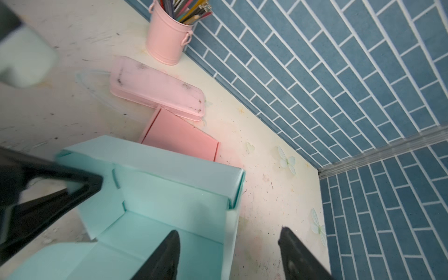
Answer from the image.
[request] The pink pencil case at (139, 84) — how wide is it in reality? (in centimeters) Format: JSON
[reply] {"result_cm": 8.9}
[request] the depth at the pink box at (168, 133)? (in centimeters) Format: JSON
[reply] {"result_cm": 31.4}
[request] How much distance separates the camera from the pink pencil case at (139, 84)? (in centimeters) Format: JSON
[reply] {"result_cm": 33.3}
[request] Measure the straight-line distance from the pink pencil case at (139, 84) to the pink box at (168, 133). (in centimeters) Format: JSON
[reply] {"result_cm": 12.3}
